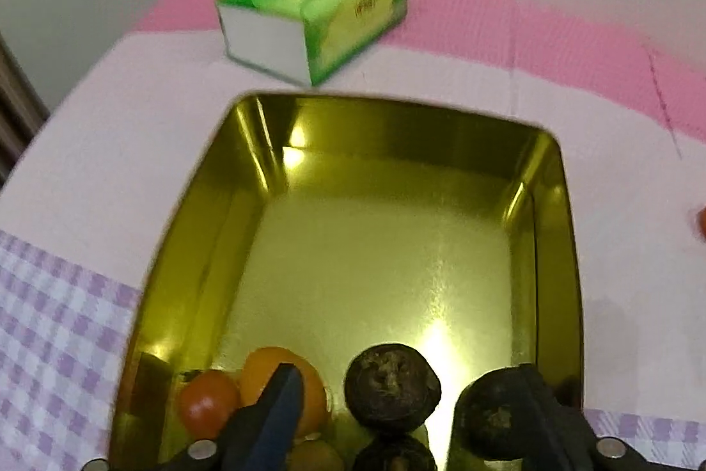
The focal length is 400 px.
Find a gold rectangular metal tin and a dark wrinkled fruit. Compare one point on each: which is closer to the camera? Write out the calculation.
Gold rectangular metal tin: pixel (330, 228), depth ≈ 21.0 cm
Dark wrinkled fruit: pixel (394, 389), depth ≈ 15.1 cm
Compare the depths: 15.1 < 21.0
Closer to the camera: dark wrinkled fruit
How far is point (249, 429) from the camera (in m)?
0.080
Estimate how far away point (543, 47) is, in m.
0.311
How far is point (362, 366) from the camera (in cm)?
16.2
